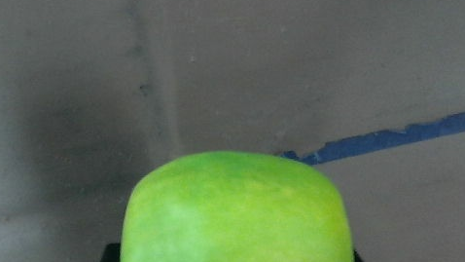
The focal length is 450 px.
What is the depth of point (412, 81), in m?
0.225
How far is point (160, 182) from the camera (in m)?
0.140
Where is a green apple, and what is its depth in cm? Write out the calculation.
Location: (236, 241)
Edges: (122, 240), (350, 240)
Apparent size = 350 - 122 = 228 px
True size ≈ 6.9 cm
Distance from the camera = focal length * true size / apparent size = 450 * 6.9 / 228 = 13.6 cm
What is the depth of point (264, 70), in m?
0.221
